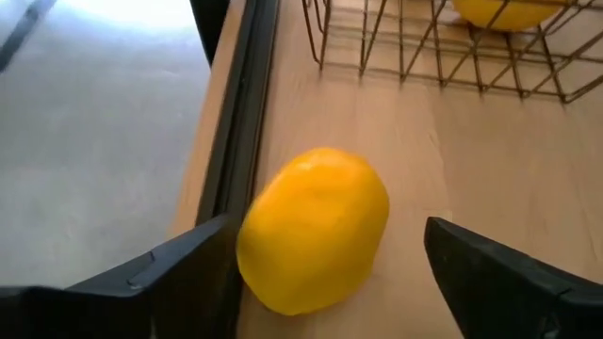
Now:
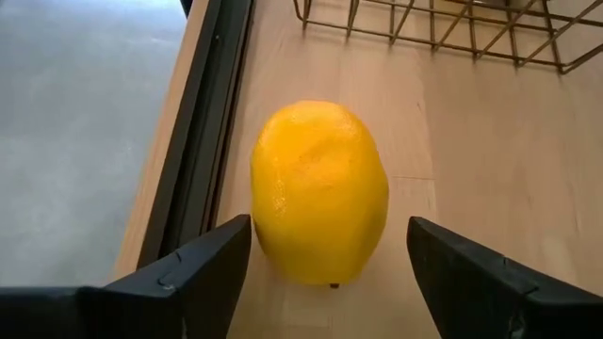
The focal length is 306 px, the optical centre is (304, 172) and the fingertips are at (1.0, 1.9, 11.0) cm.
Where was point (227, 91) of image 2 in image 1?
[254, 133]
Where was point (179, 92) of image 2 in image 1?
[211, 136]
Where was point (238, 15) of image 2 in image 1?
[261, 61]
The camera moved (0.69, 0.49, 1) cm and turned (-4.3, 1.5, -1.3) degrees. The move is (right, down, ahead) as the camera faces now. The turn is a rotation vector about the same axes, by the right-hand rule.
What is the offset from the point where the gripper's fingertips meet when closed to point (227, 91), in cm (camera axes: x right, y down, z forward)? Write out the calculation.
In image 1: (254, 133)
Lens distortion: small
With the camera's turn undone = (254, 133) rotated by (4.3, -1.5, 1.3) degrees = (246, 108)
Disparity in x = 246 - 227 = 19 px
Pixels from centre = 246 - 304 = -58 px
Depth = (focal length * move right - pixels from centre * move ahead) / disparity = (306 * 0.69 - (-58) * 1) / 19 = (211.14 - (-58)) / 19 = 269.14 / 19 = 14.2 cm
Right of the camera = (x - centre x) * depth / focal length = (227 - 304) * 14.2 / 306 = -3.6 cm
Down from the camera = (y - centre y) * depth / focal length = (91 - 172) * 14.2 / 306 = -3.8 cm
Offset = (right, down, depth) - fingertips = (-3.6, -3.8, 14.2) - (1.0, 1.9, 11.0) = (-4.6, -5.7, 3.2) cm
If I closed now, would that point be between the fingertips? no
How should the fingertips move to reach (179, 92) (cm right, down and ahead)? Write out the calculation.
In image 1: (211, 136)
Lens distortion: small
With the camera's turn undone = (211, 136) rotated by (4.3, -1.5, 1.3) degrees = (202, 110)
Disparity in x = 202 - 179 = 23 px
Pixels from centre = 202 - 304 = -102 px
Depth = (focal length * move right - pixels from centre * move ahead) / disparity = (306 * 0.69 - (-102) * 1) / 23 = (211.14 - (-102)) / 23 = 313.14 / 23 = 13.6 cm
Right of the camera = (x - centre x) * depth / focal length = (179 - 304) * 13.6 / 306 = -5.6 cm
Down from the camera = (y - centre y) * depth / focal length = (92 - 172) * 13.6 / 306 = -3.6 cm
Offset = (right, down, depth) - fingertips = (-5.6, -3.6, 13.6) - (1.0, 1.9, 11.0) = (-6.6, -5.5, 2.6) cm
If I closed now, would that point be between the fingertips? no
